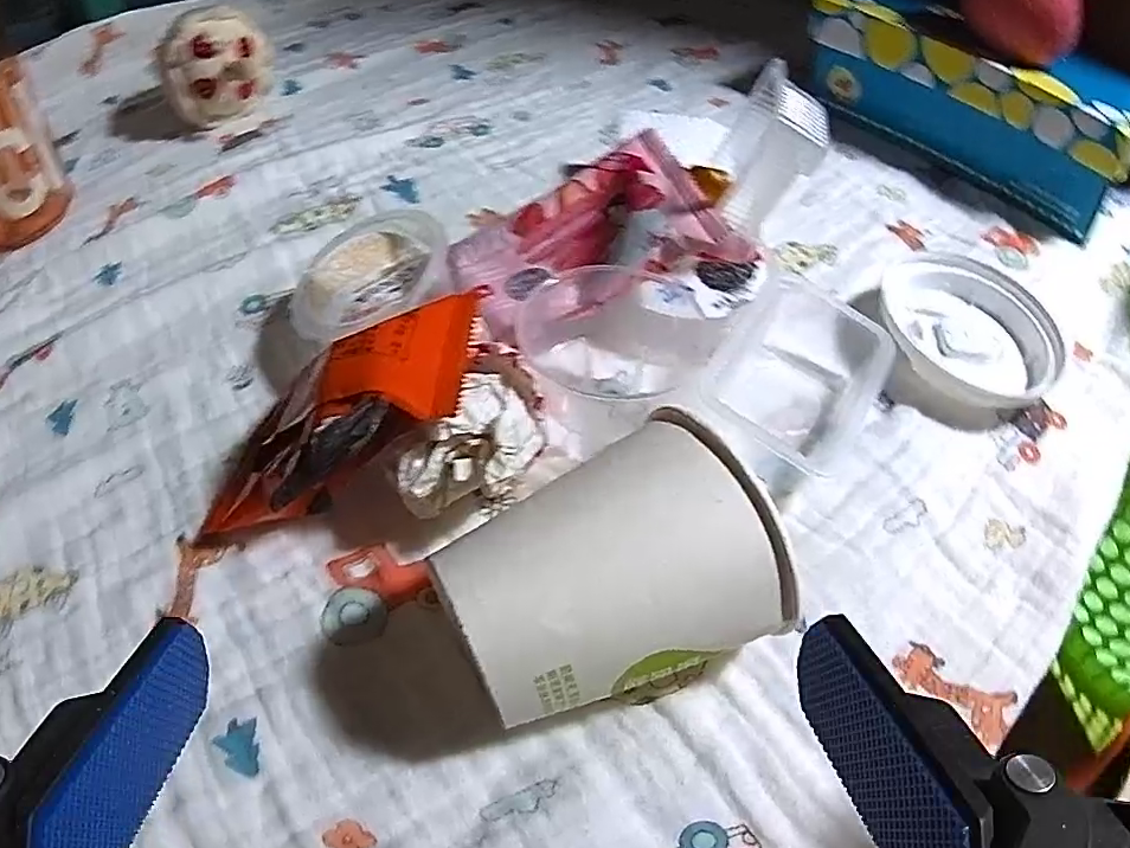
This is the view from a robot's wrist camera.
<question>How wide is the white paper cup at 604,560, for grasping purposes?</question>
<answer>6cm.</answer>
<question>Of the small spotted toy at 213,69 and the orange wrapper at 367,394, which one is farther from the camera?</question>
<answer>The small spotted toy.</answer>
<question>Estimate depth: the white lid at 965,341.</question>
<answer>29cm.</answer>
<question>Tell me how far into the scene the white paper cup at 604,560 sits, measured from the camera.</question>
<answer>18cm.</answer>
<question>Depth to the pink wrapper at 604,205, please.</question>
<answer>29cm.</answer>
